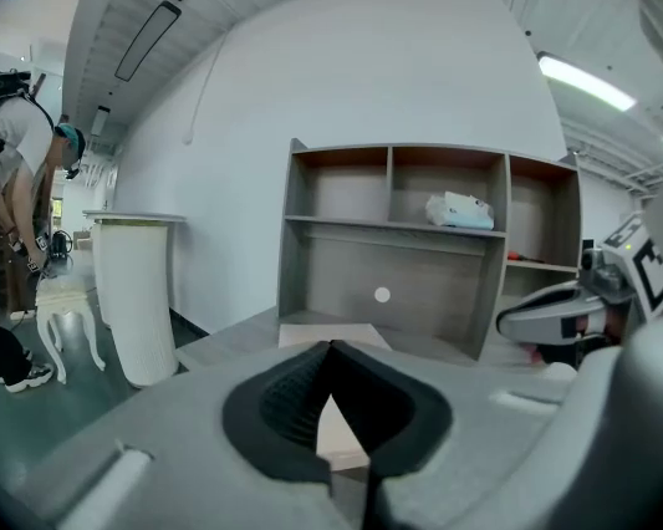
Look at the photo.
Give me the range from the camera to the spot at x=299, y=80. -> 63.1 centimetres
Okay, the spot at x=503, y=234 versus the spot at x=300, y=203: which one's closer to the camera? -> the spot at x=503, y=234
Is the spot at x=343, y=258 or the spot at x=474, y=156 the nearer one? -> the spot at x=474, y=156
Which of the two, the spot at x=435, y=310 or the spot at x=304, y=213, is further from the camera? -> the spot at x=304, y=213
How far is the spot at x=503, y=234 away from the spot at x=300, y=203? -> 60.0 centimetres
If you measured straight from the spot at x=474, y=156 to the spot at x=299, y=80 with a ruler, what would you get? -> 82.2 centimetres
